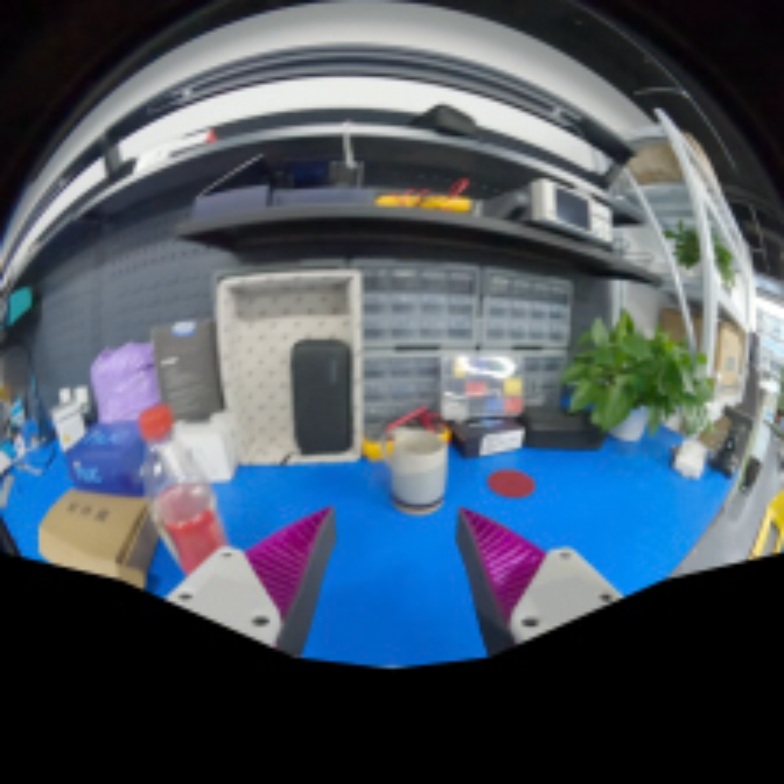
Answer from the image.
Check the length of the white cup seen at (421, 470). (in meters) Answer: Around 0.12 meters, longest side.
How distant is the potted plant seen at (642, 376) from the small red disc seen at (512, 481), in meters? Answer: 0.39 meters or so.
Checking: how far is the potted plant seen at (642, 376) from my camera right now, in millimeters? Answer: It's about 503 millimeters away.
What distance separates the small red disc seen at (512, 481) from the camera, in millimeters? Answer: 501 millimeters.
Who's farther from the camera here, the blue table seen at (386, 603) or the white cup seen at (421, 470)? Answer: the white cup
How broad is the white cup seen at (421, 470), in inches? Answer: It's about 3 inches across.
